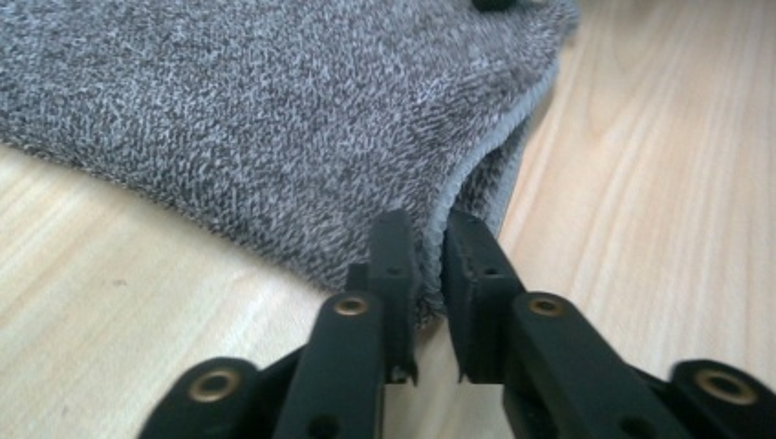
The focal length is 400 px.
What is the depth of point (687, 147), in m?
0.143
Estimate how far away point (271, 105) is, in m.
0.115
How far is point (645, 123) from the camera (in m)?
0.147
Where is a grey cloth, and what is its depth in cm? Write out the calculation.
Location: (291, 116)
Edges: (46, 158), (518, 158)
Span in pixels = 518 - 46 = 472 px
True span ≈ 13.8 cm
Depth = focal length × true span / span in pixels = 400 × 13.8 / 472 = 11.7 cm
